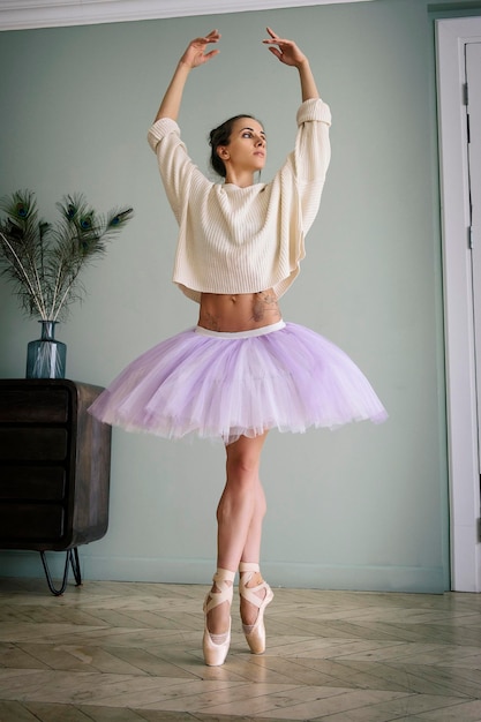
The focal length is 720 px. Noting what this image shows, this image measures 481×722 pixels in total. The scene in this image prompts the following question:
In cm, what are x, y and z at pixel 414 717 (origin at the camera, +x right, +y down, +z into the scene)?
(33, 67, 136)

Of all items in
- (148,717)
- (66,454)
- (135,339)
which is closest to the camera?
(148,717)

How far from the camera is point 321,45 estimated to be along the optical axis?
340cm

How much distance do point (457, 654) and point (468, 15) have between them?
2.88 metres

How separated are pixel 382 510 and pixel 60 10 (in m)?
2.89

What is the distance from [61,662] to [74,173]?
2434 mm

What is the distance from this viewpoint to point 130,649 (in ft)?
6.26

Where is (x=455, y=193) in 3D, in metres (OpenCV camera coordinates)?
(0.97, -0.76, 3.24)

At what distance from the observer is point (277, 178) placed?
194 cm

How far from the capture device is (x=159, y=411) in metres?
1.74

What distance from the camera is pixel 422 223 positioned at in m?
3.22

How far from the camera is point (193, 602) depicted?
8.79 feet

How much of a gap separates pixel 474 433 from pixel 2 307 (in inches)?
89.4

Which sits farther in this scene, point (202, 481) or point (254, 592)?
point (202, 481)

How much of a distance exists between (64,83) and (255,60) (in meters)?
0.96

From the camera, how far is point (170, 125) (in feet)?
6.63

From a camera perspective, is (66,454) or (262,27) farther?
(262,27)

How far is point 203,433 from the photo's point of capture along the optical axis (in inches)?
67.1

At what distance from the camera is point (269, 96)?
341 centimetres

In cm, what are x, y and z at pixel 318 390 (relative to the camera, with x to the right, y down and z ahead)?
(19, 7, 176)

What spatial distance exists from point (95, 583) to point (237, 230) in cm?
190

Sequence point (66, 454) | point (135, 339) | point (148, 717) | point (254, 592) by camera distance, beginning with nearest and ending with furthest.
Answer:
1. point (148, 717)
2. point (254, 592)
3. point (66, 454)
4. point (135, 339)

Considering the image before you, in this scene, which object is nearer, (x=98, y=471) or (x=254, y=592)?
(x=254, y=592)
